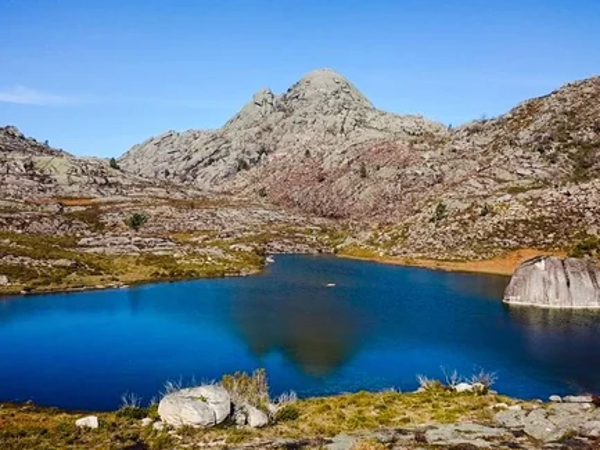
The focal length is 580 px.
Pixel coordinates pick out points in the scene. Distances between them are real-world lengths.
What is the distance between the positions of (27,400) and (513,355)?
55.8 metres

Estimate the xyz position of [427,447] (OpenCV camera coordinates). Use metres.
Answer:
(7.65, 13.41, 34.47)

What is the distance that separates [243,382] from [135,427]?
10473 mm

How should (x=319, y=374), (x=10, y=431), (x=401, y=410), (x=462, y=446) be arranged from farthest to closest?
(x=319, y=374), (x=401, y=410), (x=10, y=431), (x=462, y=446)

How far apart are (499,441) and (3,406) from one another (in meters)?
44.1

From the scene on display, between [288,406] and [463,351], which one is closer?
[288,406]

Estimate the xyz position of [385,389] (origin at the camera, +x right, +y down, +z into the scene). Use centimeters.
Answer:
(900, 1732, 6027)

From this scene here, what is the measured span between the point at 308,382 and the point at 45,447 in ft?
99.2

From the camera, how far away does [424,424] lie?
43525 millimetres

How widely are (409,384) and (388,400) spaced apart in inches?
446

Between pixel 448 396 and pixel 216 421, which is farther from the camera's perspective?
pixel 448 396

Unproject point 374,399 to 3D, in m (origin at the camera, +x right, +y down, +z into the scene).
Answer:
(6.80, 15.90, 52.29)

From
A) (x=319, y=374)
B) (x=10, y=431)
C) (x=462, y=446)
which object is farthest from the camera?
(x=319, y=374)

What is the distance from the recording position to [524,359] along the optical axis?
232 feet

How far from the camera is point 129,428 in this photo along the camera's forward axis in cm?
4239

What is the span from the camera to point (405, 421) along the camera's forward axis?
45108 mm

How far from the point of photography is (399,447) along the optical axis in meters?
34.5

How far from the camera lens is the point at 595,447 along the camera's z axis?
111ft

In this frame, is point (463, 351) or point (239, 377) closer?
point (239, 377)

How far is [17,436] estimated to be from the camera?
40590 millimetres

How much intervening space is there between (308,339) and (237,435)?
130 ft

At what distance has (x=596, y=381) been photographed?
204ft

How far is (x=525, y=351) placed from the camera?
7401cm
